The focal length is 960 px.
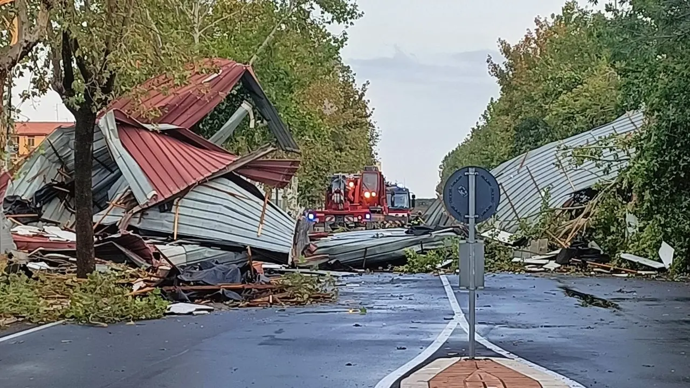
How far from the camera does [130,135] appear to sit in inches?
1090

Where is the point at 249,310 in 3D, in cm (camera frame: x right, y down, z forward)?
(-173, 210, 1739)

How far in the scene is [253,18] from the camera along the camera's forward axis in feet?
140

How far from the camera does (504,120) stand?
7169cm

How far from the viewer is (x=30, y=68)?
723 inches

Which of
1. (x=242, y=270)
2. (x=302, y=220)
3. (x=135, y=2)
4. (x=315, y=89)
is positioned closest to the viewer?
(x=135, y=2)

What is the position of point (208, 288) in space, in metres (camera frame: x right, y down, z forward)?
(-2.60, 1.80, 18.36)

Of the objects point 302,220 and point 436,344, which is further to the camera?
point 302,220

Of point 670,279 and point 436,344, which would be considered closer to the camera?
point 436,344

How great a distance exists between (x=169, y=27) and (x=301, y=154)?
32.4 m

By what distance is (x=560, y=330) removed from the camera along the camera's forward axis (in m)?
13.9

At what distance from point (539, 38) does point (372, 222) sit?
3357 centimetres

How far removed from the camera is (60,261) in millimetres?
21875

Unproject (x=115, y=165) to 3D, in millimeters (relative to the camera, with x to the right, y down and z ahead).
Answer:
(-6658, -837, 27891)

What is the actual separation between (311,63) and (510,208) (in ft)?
47.9

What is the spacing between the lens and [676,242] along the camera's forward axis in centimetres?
2666

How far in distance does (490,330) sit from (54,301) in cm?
772

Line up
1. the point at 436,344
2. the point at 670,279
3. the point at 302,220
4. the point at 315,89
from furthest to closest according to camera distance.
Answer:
the point at 315,89 → the point at 302,220 → the point at 670,279 → the point at 436,344

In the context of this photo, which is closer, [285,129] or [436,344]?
[436,344]

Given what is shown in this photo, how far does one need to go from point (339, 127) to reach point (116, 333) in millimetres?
57319

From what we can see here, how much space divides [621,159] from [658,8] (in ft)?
38.3

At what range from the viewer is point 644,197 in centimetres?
2786

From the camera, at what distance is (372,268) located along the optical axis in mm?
30703
